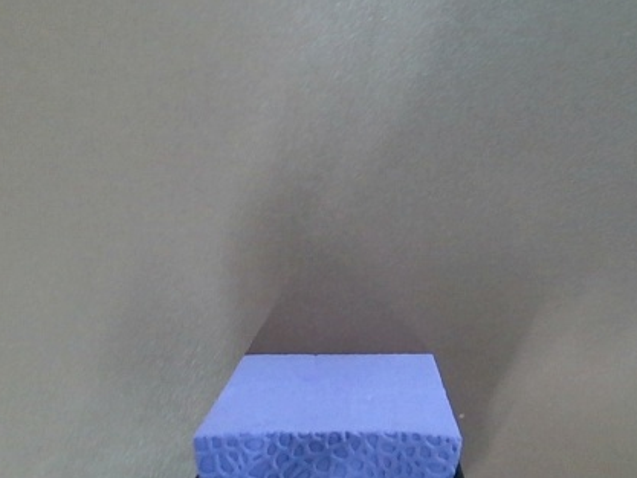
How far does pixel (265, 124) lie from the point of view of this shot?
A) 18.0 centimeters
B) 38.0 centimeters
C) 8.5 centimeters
A) 18.0 centimeters
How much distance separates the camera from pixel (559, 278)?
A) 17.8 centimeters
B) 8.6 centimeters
A) 17.8 centimeters
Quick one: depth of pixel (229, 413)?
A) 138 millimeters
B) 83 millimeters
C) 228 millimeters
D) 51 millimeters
A) 138 millimeters
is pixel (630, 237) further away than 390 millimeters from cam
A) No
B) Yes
A) No
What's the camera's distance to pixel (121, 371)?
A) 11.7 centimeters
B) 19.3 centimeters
B) 19.3 centimeters
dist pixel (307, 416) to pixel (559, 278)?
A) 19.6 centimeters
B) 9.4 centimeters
B) 9.4 centimeters
